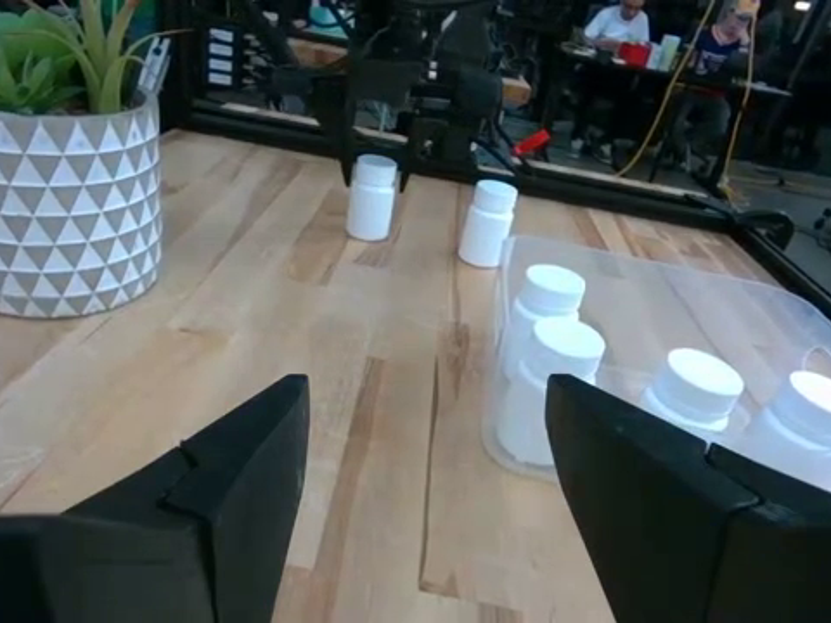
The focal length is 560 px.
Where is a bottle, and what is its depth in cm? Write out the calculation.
Pixel: (489, 218)
Endpoints: (475, 265), (500, 183)
Size in the image = sqrt((500 - 475)**2 + (265 - 183)**2) = 86 px
Actual size ~ 7.8 cm
Depth = focal length * actual size / size in the image = 560 * 7.8 / 86 = 50.8 cm
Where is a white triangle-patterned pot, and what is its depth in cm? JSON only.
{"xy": [42, 182], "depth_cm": 30.1}
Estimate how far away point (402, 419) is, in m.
0.32
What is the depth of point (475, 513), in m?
0.27
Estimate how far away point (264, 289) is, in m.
0.42
